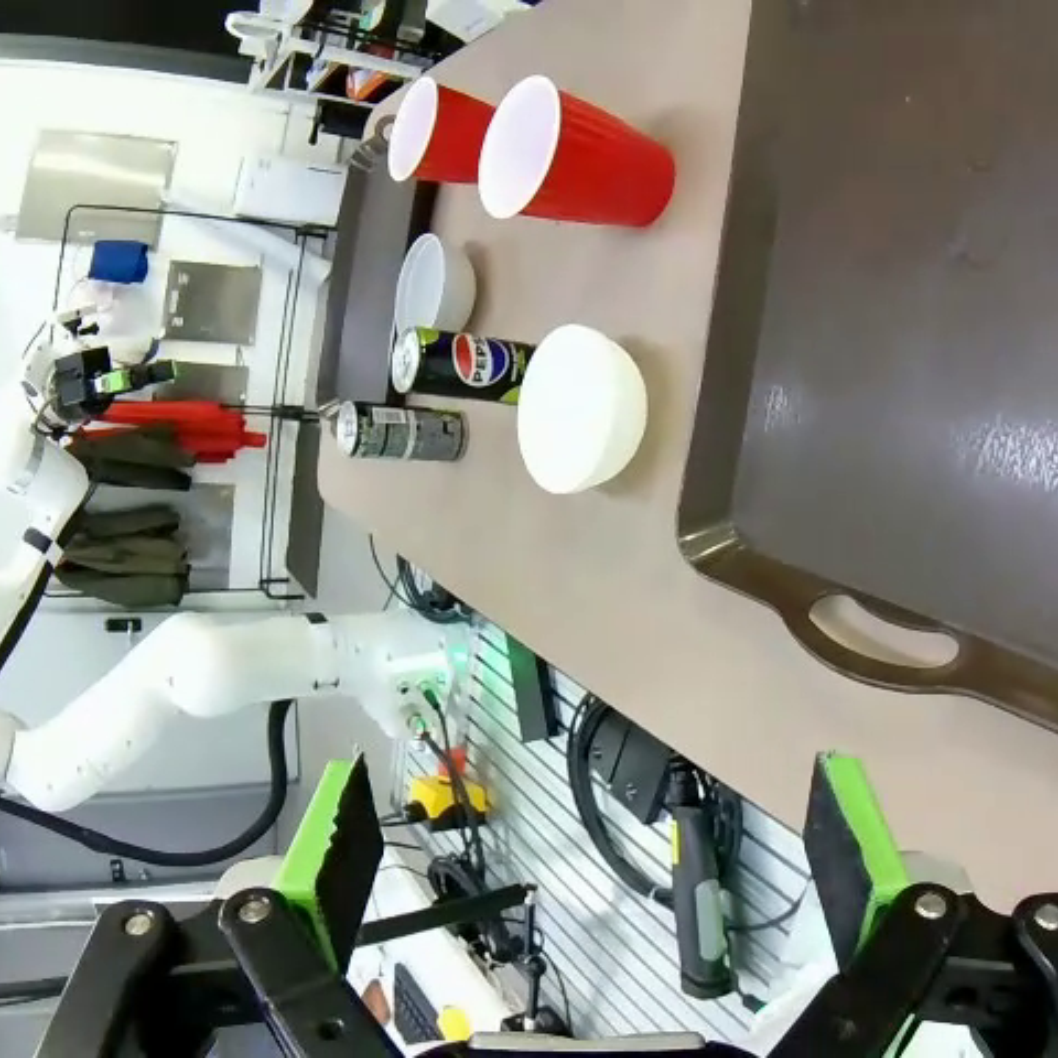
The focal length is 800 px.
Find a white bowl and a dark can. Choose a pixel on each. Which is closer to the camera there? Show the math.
White bowl: pixel (583, 406), depth ≈ 50.5 cm
Dark can: pixel (430, 362), depth ≈ 57.4 cm
Compare the depths: 50.5 < 57.4
Closer: white bowl
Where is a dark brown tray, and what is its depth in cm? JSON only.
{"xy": [959, 419], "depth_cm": 33.6}
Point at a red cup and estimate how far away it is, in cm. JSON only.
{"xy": [563, 159], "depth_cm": 43.9}
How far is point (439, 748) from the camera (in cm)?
101.6
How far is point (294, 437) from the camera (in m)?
4.13
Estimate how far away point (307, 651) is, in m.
0.99
